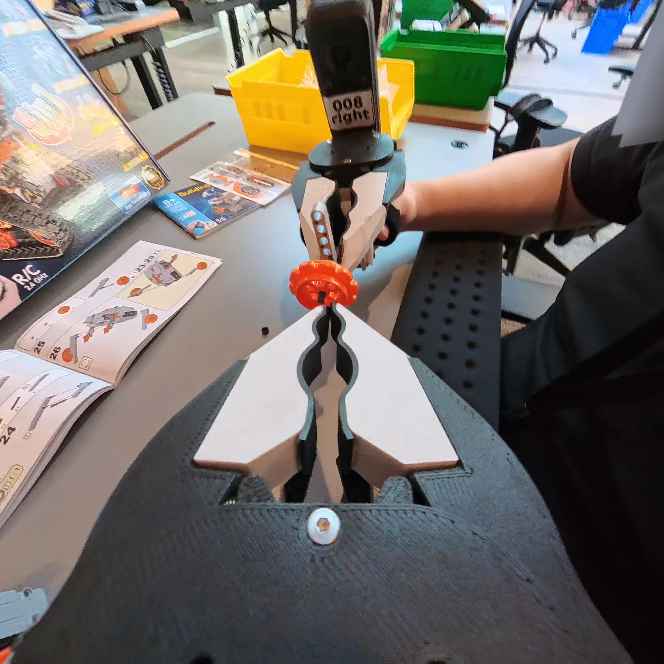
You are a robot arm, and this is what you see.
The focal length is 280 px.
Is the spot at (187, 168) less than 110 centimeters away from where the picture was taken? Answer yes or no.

Yes

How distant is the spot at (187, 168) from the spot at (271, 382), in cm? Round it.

About 56 centimeters apart.

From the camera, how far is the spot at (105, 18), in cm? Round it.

Roughly 148 centimeters from the viewpoint.

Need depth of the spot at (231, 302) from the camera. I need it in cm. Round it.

I'd estimate 32 centimeters.

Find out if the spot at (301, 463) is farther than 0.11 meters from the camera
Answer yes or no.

No

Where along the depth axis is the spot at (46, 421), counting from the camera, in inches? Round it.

Its depth is about 9 inches.

